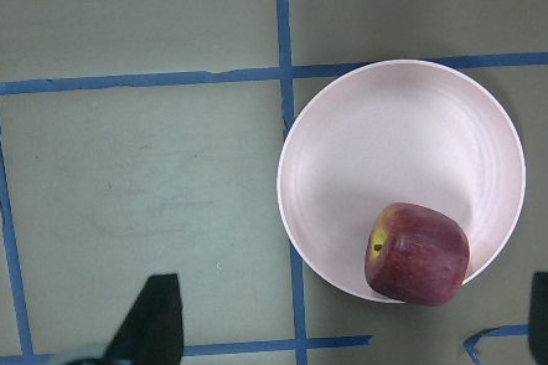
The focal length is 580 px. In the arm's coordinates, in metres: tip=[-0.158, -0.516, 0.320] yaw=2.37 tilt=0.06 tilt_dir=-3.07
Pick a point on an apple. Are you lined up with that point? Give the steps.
Apple: pixel (417, 251)
Where the gripper would land: (319, 133)
Offset right in the picture ≈ 0.067 m
Offset up in the picture ≈ -0.076 m
Picture right, in the arm's axes = (cos(yaw), sin(yaw)) = (cos(2.37), sin(2.37)) = (-0.717, 0.697)
Picture up, in the arm's axes = (-sin(yaw), cos(yaw)) = (-0.697, -0.717)
Move = offset right · picture right + offset up · picture up = 0.067 · (-0.717, 0.697) + (-0.076) · (-0.697, -0.717) = (0.005, 0.101) m
Target = tip + move = (-0.158, -0.516) + (0.005, 0.101) = (-0.153, -0.415) m
Distance to move = √(0.005² + 0.101²) = 0.101 m
Lined up (within 0.02 m)? 0.101 ≥ 0.02, so no
